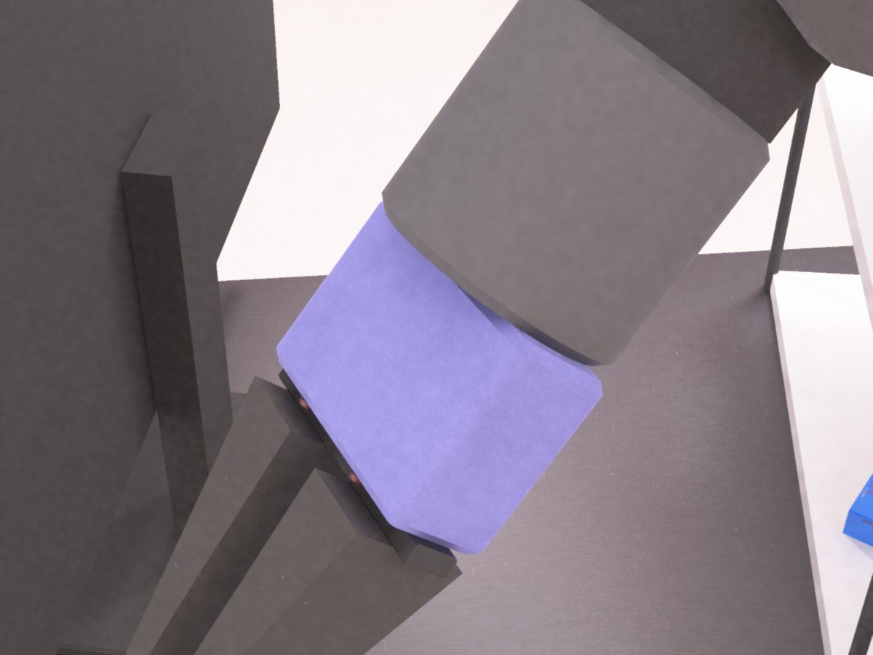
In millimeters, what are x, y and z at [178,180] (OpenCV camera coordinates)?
(-126, -72, 746)

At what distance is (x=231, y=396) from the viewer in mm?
1010

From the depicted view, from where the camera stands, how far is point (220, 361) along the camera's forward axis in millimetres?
867

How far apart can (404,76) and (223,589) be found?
2160 mm

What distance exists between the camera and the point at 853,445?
97.4cm

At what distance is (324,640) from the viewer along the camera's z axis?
381 mm

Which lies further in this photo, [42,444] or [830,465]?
[830,465]

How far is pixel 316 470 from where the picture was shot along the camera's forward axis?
37.6 cm

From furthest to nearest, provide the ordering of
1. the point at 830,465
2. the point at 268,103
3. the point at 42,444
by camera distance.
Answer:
the point at 268,103
the point at 830,465
the point at 42,444

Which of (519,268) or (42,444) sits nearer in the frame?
(519,268)

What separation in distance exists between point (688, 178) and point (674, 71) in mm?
25

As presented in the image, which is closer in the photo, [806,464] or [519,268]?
[519,268]

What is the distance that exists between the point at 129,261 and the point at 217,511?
38.5 centimetres

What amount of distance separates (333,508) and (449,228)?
74 millimetres

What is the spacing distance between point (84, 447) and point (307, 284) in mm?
406

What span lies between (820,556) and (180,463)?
1.247 feet

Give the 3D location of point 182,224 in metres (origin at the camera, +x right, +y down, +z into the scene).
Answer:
(-0.127, -0.051, 0.760)

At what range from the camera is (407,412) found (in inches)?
14.28

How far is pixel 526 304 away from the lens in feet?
1.14

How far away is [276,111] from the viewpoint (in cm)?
107.0

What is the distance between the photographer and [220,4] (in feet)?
2.92

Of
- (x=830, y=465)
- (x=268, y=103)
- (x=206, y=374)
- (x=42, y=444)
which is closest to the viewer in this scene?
(x=42, y=444)

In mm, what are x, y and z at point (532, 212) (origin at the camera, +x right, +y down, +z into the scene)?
(22, -26, 343)
